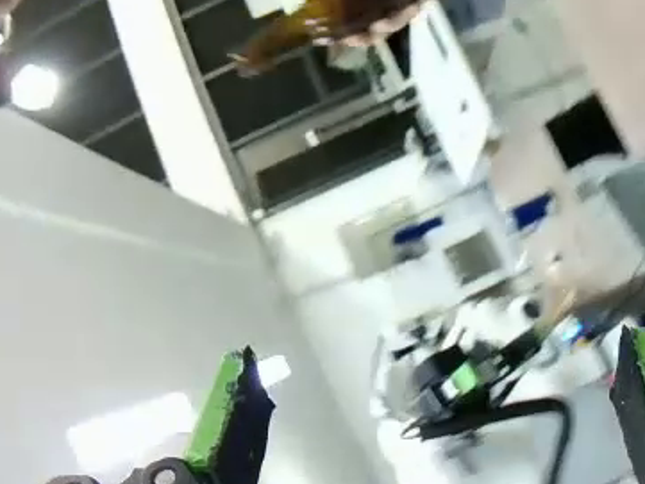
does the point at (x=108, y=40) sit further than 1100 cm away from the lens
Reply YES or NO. NO
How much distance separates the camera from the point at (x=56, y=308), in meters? ~2.680 m
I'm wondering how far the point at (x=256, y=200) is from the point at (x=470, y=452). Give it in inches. ~189.0 in
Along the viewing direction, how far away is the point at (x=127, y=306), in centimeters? ~321.5 cm
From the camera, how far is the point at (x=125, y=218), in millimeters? ~3605 mm
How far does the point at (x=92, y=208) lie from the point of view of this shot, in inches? ~131.8 in
